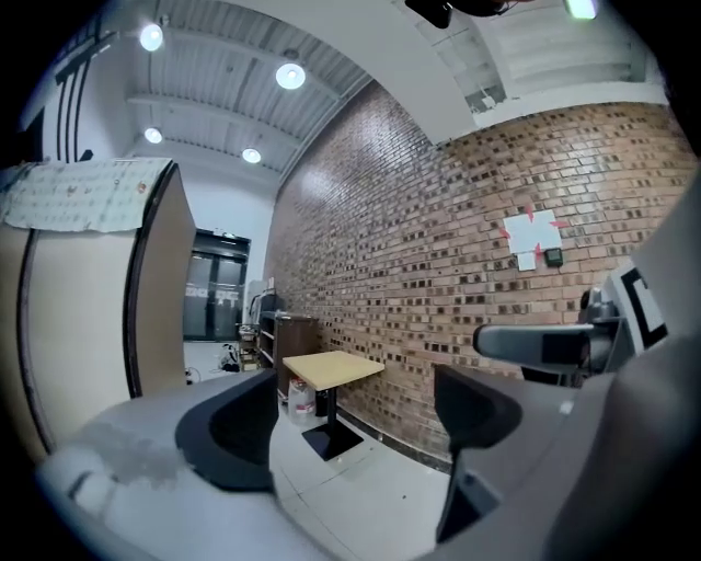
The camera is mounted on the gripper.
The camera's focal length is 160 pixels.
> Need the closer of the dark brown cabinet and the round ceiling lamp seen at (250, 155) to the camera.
The dark brown cabinet
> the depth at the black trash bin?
Approximately 158.9 cm
